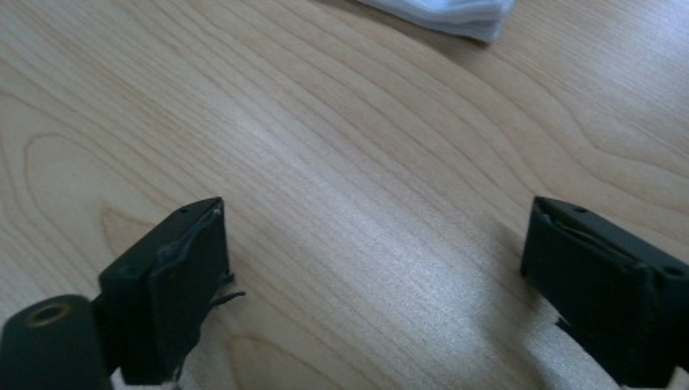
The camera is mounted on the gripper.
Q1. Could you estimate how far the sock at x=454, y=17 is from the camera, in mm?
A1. 128 mm

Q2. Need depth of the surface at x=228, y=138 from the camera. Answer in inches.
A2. 4.7 in

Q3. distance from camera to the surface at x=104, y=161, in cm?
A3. 11.7 cm

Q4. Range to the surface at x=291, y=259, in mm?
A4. 103 mm

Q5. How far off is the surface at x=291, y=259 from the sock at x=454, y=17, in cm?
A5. 10.3 cm

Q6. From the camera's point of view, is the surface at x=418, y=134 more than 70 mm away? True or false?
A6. True

